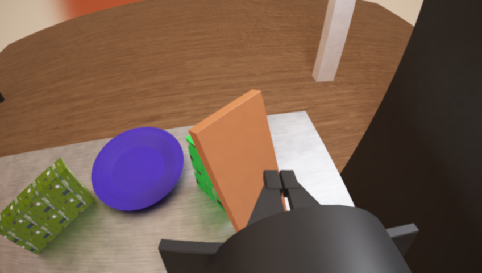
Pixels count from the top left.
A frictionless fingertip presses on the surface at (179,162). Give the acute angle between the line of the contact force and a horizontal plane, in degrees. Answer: 70
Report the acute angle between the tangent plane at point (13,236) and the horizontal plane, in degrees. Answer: 90
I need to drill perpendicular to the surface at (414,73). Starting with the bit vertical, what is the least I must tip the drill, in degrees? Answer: 90
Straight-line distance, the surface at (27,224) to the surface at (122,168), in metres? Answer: 0.23
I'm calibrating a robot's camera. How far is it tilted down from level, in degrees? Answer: 49
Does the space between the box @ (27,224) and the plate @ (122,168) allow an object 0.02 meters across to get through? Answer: Nope.
